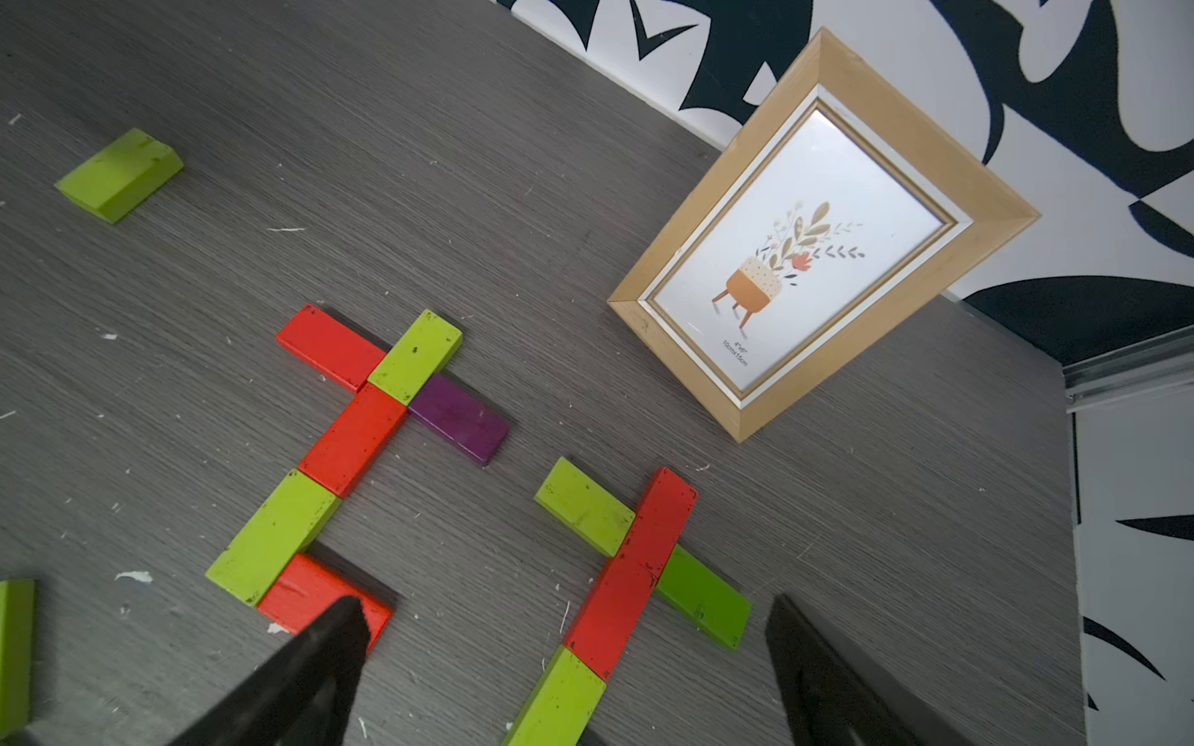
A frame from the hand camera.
Need the purple block near <445, 408>'s length. (in mm)
Answer:
about 59 millimetres
How much distance separates the camera from the purple block near <445, 408>? (in mm)
Answer:
about 263 millimetres
The purple block near <445, 408> from the lime green building block near <122, 174>, distance? (in mm)
Answer:
about 268 millimetres
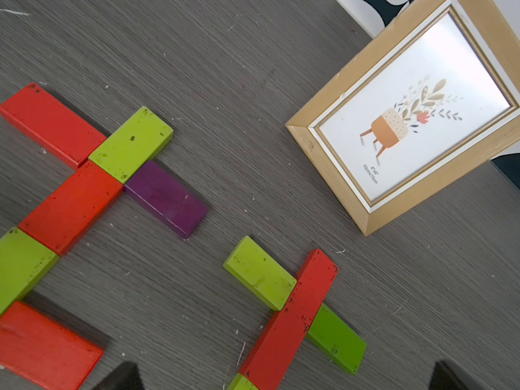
Need the lime green building block near <144, 132>'s length. (in mm)
Answer:
about 57 millimetres
How much distance separates the camera from the lime green building block near <144, 132>? (in mm)
Answer:
about 239 millimetres
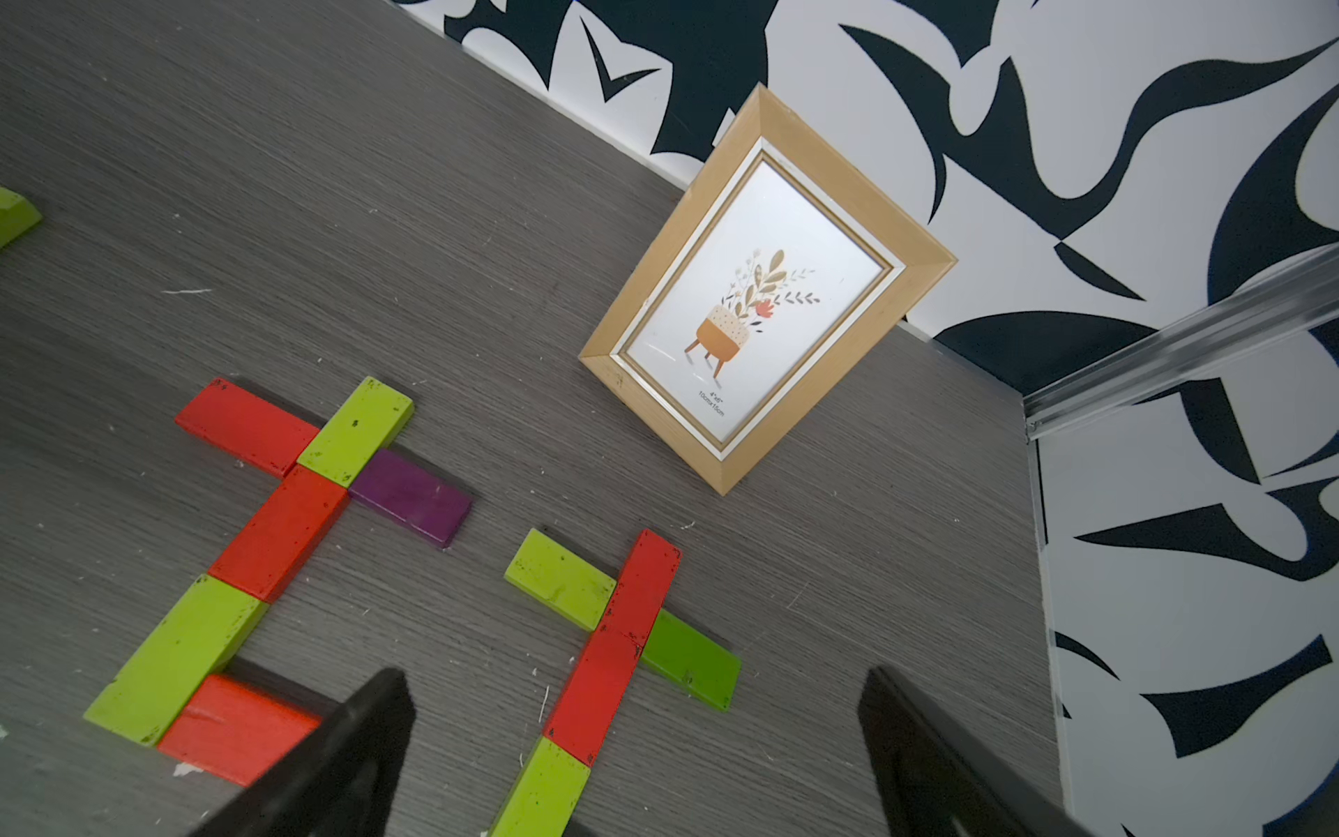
How much distance separates the camera from the lime green building block near <546, 792>? (in mm)
Answer:
about 228 millimetres
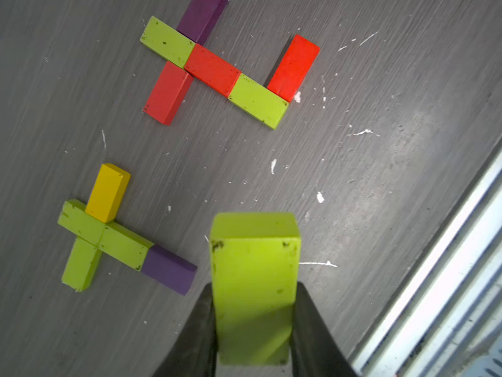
How much distance separates the camera from the purple block near <208, 3>? (in mm)
Answer:
about 231 millimetres
